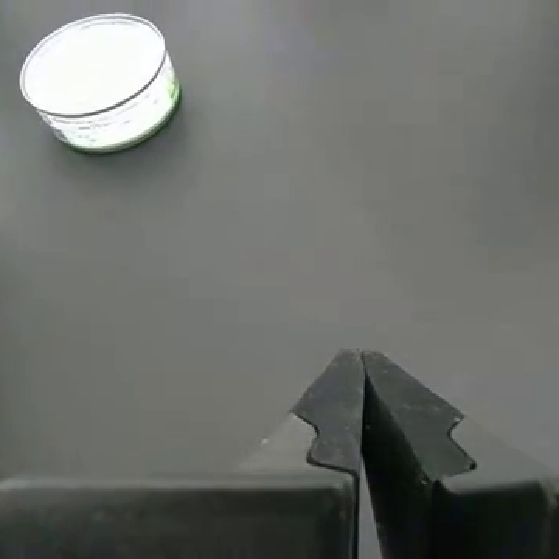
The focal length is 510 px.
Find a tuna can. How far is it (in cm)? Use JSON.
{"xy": [98, 75], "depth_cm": 28.6}
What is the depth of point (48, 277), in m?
0.264
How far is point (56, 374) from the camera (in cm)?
23.8
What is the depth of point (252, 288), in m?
0.250
